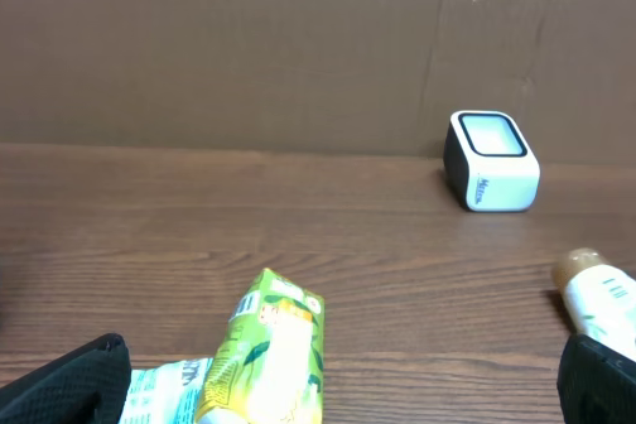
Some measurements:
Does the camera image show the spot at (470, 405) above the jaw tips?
no
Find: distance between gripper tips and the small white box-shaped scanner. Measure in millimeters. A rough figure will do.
439
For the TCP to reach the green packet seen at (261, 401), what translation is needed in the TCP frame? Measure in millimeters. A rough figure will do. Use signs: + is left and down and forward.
(40, 117, 83)
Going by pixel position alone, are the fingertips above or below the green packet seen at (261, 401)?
above
